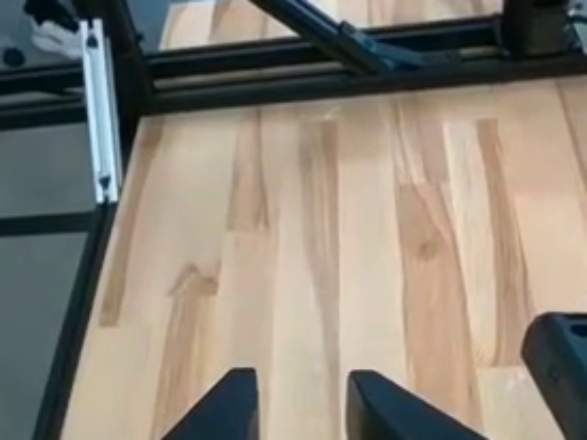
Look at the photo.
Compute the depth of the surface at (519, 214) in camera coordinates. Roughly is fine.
53 cm

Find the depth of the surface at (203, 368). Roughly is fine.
48 cm

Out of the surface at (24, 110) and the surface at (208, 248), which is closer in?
the surface at (208, 248)

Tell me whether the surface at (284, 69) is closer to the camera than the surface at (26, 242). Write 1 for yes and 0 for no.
1

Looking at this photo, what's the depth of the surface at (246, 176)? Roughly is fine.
60 cm

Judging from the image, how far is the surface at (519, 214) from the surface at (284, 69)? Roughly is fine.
27 cm

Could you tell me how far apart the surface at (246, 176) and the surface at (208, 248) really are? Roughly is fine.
8 cm

